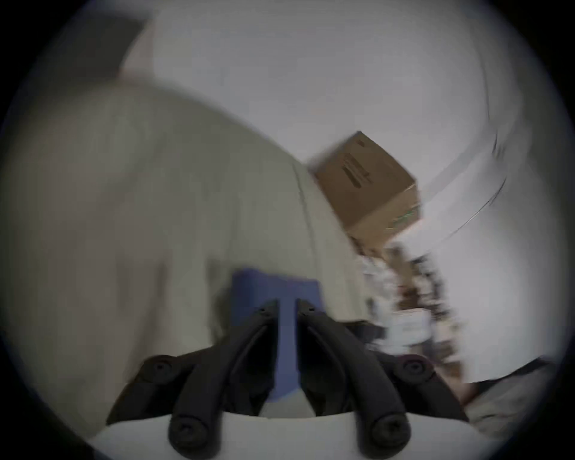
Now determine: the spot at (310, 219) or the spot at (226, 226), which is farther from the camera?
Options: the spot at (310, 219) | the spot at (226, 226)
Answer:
the spot at (310, 219)
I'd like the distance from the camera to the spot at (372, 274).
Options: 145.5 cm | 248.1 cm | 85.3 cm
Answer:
85.3 cm
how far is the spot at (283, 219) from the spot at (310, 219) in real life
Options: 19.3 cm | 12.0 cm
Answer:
19.3 cm
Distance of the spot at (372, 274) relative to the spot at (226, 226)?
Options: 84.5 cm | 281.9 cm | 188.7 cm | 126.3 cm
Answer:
84.5 cm
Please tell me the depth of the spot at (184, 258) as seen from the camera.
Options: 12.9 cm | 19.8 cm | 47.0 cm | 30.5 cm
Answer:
19.8 cm
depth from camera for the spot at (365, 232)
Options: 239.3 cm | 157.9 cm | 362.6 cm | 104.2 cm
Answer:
104.2 cm
